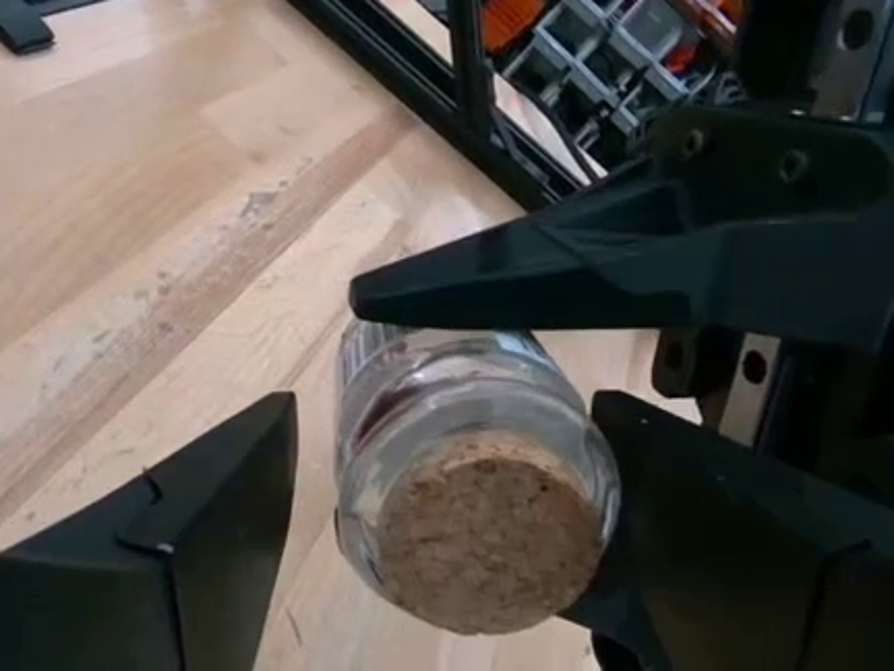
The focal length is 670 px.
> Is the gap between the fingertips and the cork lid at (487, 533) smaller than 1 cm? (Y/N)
N
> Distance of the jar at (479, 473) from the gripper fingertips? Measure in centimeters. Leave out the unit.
3.0
